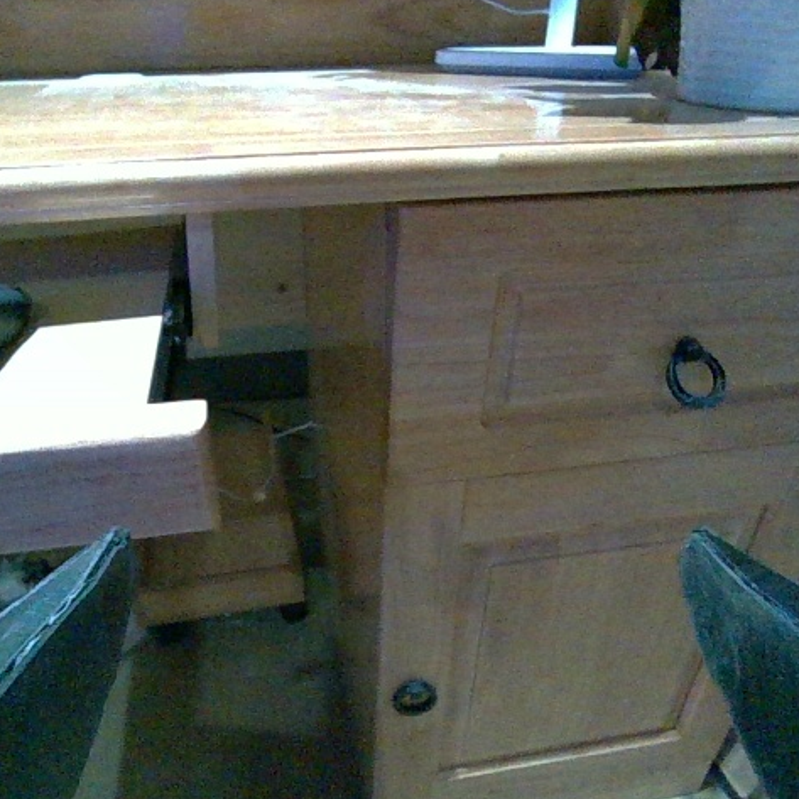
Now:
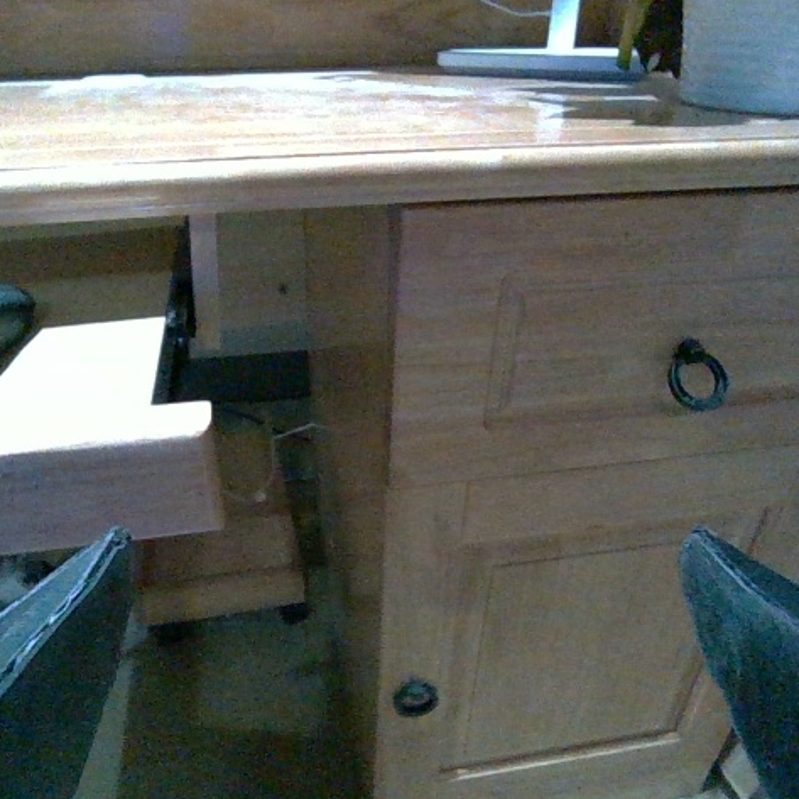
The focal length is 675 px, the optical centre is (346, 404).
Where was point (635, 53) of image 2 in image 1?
[633, 50]
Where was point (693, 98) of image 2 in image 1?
[690, 96]
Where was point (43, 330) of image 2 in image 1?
[39, 329]
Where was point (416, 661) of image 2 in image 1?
[414, 660]
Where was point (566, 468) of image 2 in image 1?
[564, 467]
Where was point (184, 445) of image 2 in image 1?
[179, 443]
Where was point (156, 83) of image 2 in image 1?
[153, 82]
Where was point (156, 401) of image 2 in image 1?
[152, 399]
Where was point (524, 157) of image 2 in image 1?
[520, 155]
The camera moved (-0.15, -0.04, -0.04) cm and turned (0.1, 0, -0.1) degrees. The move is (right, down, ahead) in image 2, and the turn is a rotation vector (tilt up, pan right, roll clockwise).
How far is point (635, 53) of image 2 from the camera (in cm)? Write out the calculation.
In image 1: (633, 50)
Lens distortion: small
Corrected for the turn = (633, 50) rotated by (-0.1, 0, 0.1) degrees = (633, 52)
Parallax in x = 633 − 635 = -2 px, too small to triangulate
Estimated depth ≈ 62.4 cm
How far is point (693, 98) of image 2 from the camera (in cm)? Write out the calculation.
In image 1: (690, 96)
Lens distortion: small
Corrected for the turn = (690, 96) rotated by (-0.1, 0, 0.1) degrees = (690, 98)
Parallax in x = 690 − 693 = -3 px, too small to triangulate
Estimated depth ≈ 50.5 cm
